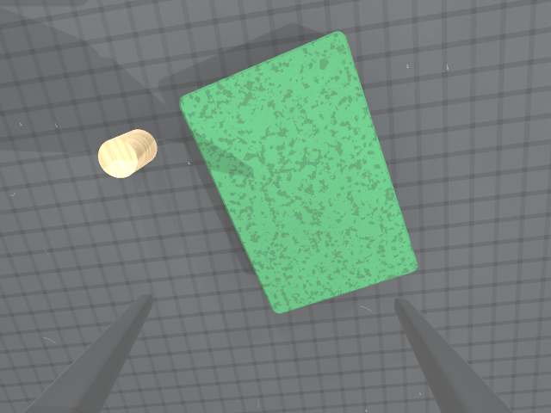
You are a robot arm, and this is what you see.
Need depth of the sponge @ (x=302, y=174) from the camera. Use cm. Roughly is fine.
18 cm
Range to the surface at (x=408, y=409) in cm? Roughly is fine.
27 cm
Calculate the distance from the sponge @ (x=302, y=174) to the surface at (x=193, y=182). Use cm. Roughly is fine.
7 cm
